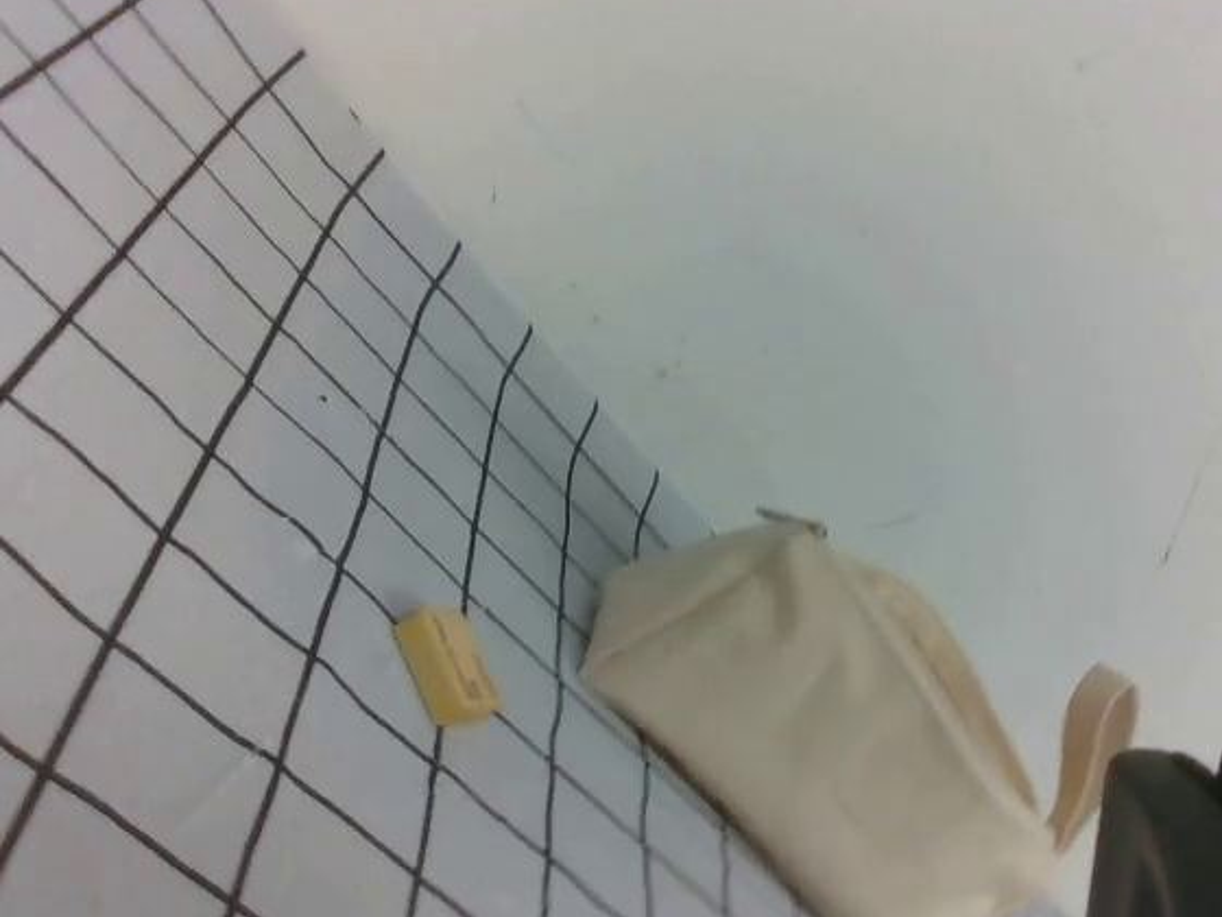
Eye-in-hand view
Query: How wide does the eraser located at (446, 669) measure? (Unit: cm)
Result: 2.4 centimeters
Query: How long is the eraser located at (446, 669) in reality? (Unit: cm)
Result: 3.8 centimeters
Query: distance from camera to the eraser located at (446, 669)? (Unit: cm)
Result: 39.5 centimeters
